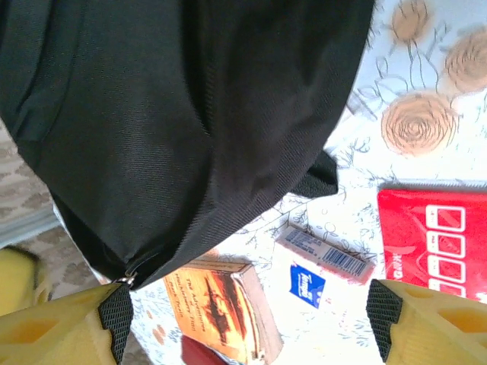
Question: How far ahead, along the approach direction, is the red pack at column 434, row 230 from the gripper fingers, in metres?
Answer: Something like 0.076 metres.

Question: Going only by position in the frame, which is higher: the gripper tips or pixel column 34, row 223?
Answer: Pixel column 34, row 223 is higher in the frame.

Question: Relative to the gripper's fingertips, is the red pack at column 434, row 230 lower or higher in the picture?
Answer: In the picture, the red pack at column 434, row 230 appears higher than the gripper's fingertips.

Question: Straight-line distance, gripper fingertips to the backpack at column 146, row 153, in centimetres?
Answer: That's about 10.1 centimetres.

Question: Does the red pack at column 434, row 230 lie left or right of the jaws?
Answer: From what I can see, right.

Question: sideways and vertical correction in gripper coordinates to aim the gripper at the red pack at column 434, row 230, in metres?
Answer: You'd move 0.111 metres to the right and 0.028 metres down.

